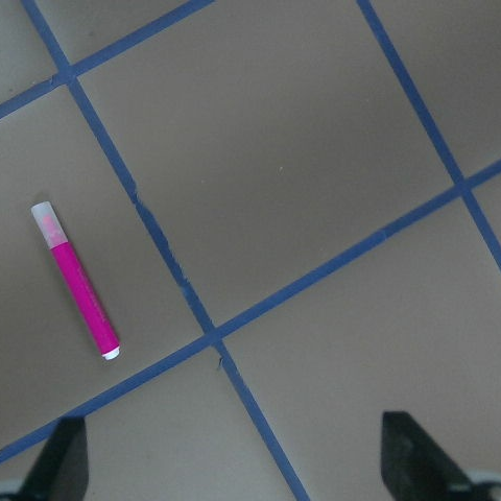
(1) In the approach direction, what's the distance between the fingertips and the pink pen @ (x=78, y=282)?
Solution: about 0.219 m
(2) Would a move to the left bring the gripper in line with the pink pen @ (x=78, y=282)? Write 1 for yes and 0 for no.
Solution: 1
